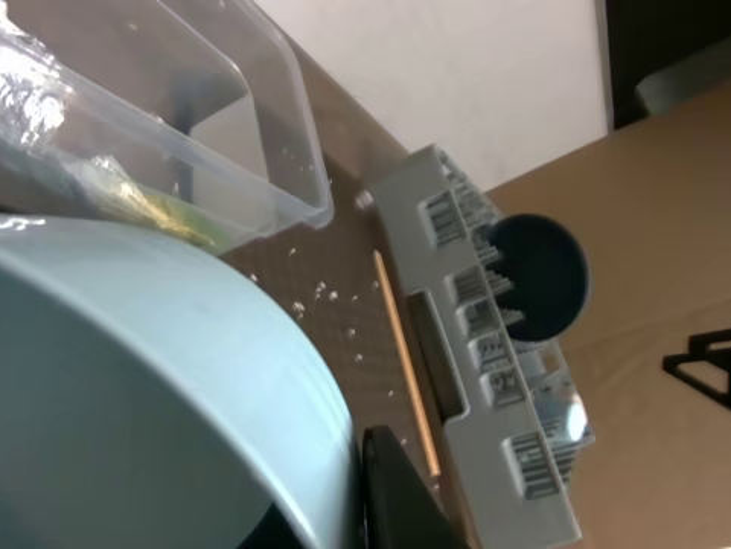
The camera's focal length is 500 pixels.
Depth of the spot at [375, 43] from the viewer (cm)?
65.2 centimeters

Estimate how far from the lens the spot at [29, 444] is. Answer in cm.
12.0 centimeters

Give the depth of the spot at [264, 92] relative to the camera. Answer in cm.
29.5 centimeters

Can you tell if the spot at [498, 401] is more than 69 centimeters away from the camera?
No

I'd like to know the distance between the spot at [375, 43] and the spot at [341, 112]. Answer in cm.
9.8 centimeters

What's the range from the camera to the spot at [341, 112] (cm)?
66.8 centimeters

Can you tell how far the spot at [408, 398] is from the camera (cm)?
49.6 centimeters

